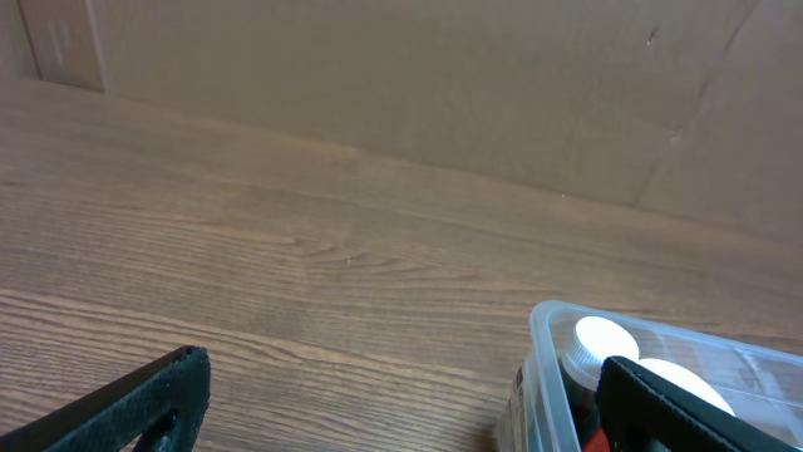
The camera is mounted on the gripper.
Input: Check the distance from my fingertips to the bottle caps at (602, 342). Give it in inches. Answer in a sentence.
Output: The gap from the gripper tips to the bottle caps at (602, 342) is around 5.2 in.
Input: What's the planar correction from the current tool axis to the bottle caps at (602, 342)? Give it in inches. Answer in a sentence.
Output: In gripper coordinates, pointing the fingers straight at the bottle caps at (602, 342) calls for a shift of 3.6 in right and 2.2 in down.
